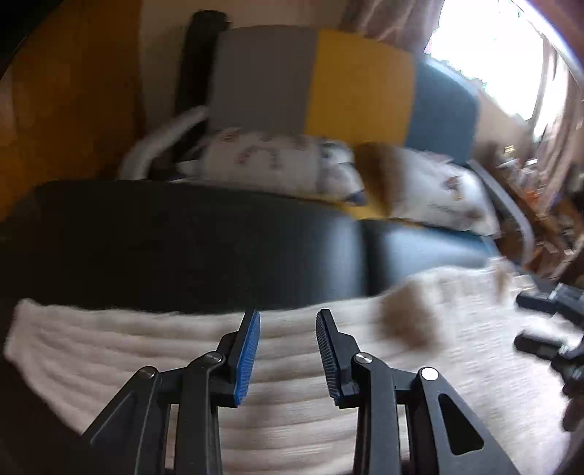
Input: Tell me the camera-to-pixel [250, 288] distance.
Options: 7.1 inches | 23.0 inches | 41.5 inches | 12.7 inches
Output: 7.1 inches
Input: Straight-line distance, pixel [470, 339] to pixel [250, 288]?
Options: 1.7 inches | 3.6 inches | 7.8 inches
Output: 7.8 inches
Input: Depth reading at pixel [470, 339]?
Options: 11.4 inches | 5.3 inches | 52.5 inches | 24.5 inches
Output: 5.3 inches
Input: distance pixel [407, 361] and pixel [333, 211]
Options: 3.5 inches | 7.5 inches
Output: 7.5 inches
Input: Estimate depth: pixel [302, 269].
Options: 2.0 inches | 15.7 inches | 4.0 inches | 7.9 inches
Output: 7.9 inches
